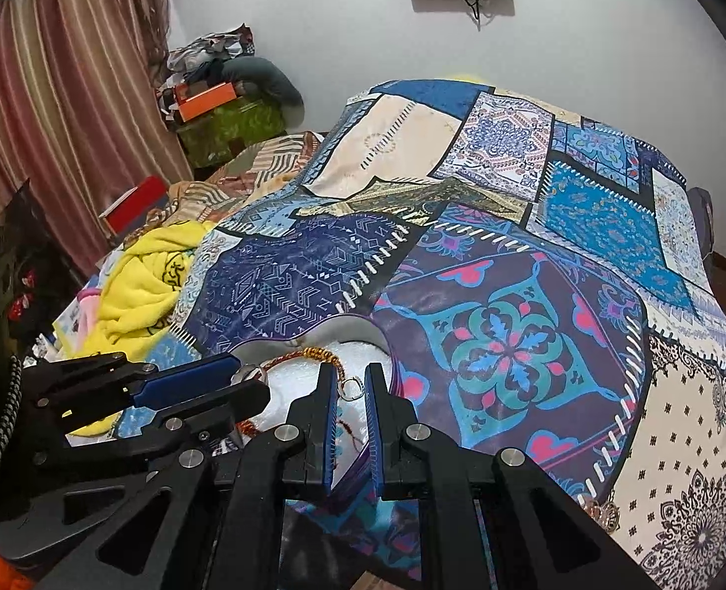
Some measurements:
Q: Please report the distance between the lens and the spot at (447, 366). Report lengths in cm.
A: around 17.2 cm
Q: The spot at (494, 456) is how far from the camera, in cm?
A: around 7.0 cm
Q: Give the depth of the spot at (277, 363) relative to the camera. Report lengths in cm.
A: around 16.8 cm
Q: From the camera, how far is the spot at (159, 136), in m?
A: around 1.267 m
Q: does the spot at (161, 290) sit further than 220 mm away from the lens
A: yes
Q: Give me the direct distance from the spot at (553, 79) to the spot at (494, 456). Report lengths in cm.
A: around 138.1 cm
